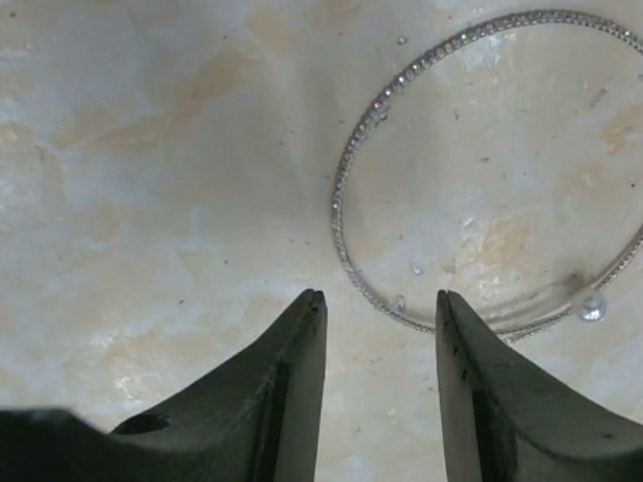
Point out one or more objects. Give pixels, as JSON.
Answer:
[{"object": "thin silvery bangle", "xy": [340, 189]}]

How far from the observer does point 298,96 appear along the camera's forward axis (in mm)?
149

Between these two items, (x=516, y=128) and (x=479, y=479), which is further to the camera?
(x=516, y=128)

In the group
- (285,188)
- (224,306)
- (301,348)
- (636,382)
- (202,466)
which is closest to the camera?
(202,466)

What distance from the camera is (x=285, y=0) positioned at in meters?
0.135

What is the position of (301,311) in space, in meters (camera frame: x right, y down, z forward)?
(-0.004, 0.014, 0.128)

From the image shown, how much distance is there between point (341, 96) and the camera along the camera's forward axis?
15.0cm

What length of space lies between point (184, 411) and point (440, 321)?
0.218 ft

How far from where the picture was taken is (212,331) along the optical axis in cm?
18.9

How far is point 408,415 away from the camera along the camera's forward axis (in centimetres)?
23.1

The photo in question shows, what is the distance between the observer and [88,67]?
0.450 feet

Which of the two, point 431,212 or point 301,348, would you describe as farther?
point 431,212

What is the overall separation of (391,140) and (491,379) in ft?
0.279

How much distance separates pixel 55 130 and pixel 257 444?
0.103m

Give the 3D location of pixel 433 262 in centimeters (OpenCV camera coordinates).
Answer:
(3.4, 0.7, 18.7)

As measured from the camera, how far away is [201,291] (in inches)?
7.04

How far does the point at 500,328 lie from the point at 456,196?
0.062 m

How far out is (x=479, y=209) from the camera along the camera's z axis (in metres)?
0.178
